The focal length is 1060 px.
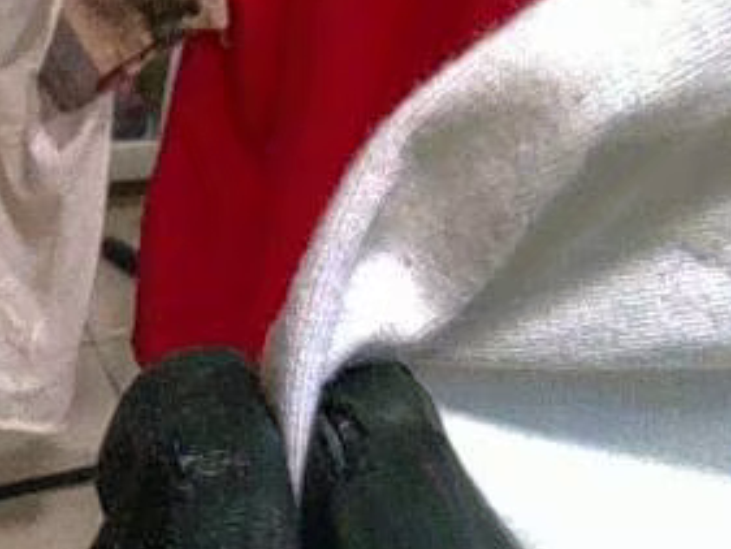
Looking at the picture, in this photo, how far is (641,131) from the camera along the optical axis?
0.257 feet

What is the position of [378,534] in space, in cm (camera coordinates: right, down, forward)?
(0.1, 1.7, 6.8)

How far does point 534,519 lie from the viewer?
0.10m

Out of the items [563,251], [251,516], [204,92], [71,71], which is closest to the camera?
[251,516]

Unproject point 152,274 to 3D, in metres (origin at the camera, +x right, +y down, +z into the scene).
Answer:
(-0.208, 0.001, 1.012)

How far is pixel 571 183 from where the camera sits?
0.263ft

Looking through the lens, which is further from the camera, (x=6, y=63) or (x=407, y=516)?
(x=6, y=63)

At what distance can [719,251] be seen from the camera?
97 mm

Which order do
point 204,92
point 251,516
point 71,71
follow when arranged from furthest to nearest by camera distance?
point 204,92 > point 71,71 > point 251,516

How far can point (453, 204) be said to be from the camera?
0.08 meters

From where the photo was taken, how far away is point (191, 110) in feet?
3.03

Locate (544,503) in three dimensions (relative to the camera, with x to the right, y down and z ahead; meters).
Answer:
(0.016, 0.021, 0.101)

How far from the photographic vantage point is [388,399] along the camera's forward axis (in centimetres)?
7.6

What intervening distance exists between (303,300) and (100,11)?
0.61 m

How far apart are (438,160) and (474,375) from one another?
24 mm

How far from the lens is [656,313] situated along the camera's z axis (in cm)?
9.6

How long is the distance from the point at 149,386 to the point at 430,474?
22mm

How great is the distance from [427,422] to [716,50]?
3.2cm

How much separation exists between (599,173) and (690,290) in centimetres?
2.1

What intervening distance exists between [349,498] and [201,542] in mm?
12

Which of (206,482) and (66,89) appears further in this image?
(66,89)

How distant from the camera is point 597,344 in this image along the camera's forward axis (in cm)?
9.7

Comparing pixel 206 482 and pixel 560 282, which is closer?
pixel 206 482
